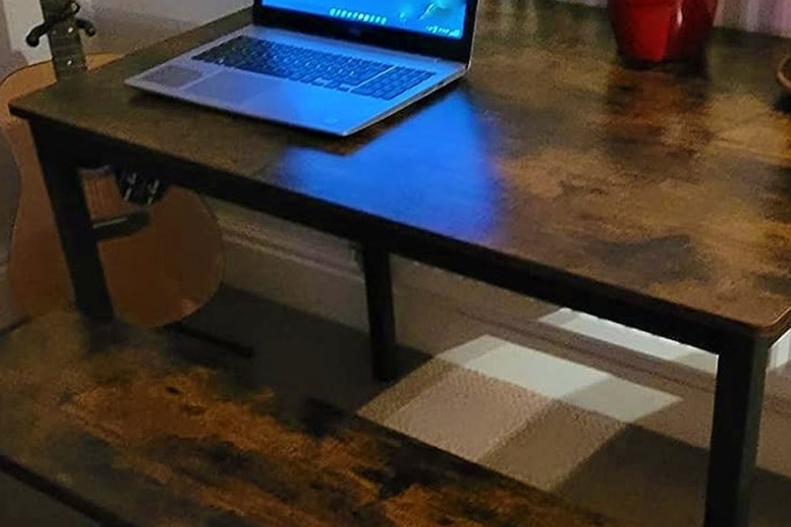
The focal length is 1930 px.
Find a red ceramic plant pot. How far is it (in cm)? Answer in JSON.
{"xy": [660, 2], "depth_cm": 250.3}
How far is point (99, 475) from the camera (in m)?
2.373
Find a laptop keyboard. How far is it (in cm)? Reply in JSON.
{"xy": [315, 65], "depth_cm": 264.3}
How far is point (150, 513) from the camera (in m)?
2.300
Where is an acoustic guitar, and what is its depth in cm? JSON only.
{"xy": [119, 205], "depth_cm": 340.6}
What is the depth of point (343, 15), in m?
2.724
